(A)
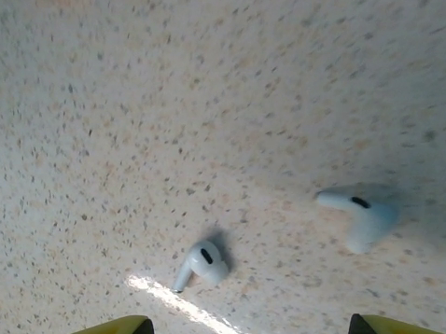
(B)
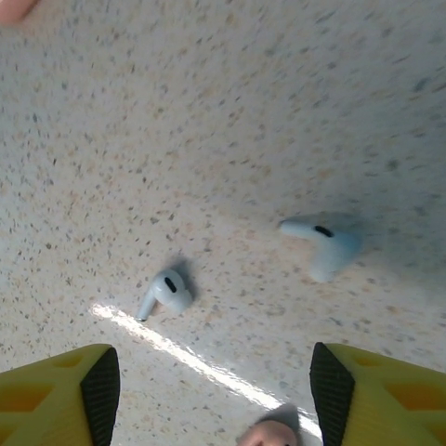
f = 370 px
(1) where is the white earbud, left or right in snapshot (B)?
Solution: Right
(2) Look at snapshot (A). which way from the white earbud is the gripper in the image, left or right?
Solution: Left
